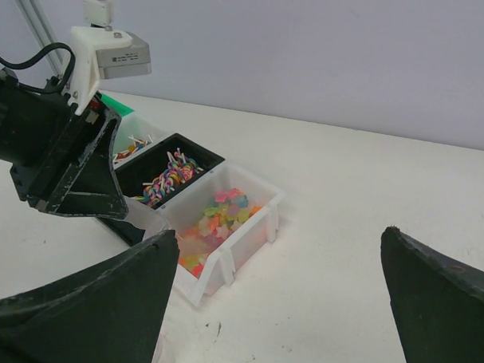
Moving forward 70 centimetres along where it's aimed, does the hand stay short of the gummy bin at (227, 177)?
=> No
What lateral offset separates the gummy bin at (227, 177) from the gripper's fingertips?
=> Left 8.1 centimetres
